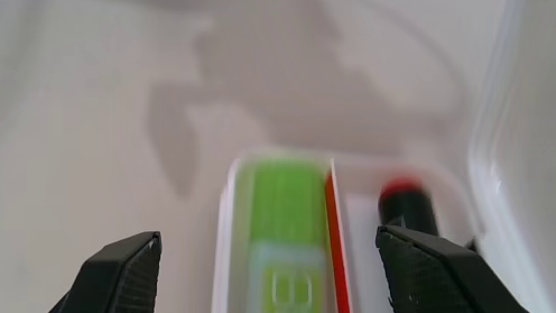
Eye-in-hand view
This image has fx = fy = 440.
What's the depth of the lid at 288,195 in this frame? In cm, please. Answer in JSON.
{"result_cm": 16}
